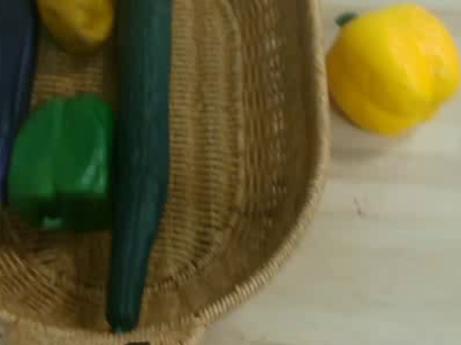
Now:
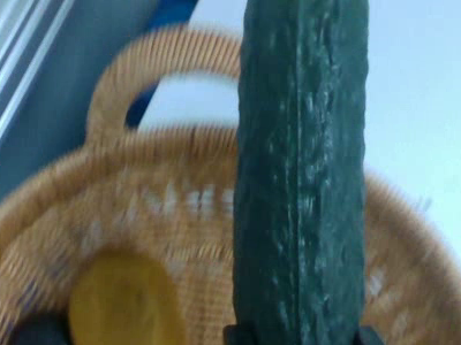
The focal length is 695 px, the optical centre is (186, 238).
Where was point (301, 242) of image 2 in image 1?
out of view
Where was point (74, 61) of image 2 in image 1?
out of view
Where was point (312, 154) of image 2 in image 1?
out of view
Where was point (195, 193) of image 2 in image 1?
out of view
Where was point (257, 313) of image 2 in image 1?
out of view
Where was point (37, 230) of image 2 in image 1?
out of view
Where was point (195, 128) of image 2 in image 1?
out of view
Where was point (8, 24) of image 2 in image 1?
out of view
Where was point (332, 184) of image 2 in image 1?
out of view
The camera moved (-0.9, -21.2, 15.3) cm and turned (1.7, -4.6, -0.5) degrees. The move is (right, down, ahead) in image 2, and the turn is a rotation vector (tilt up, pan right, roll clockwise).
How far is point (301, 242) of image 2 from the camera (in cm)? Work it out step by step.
In image 1: out of view, so can't triangulate
Estimated depth ≈ 15.6 cm
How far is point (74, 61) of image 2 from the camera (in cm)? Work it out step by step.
In image 1: out of view, so can't triangulate
Estimated depth ≈ 66.1 cm
